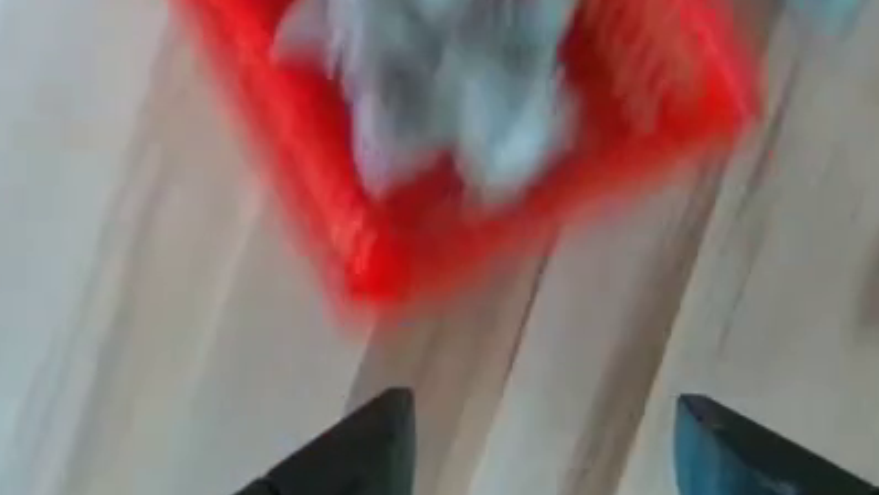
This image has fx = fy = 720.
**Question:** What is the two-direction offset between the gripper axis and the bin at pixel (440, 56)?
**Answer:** It's 0.024 meters to the left and 0.053 meters up.

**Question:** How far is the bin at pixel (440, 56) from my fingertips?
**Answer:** The bin at pixel (440, 56) is 0.123 meters away.

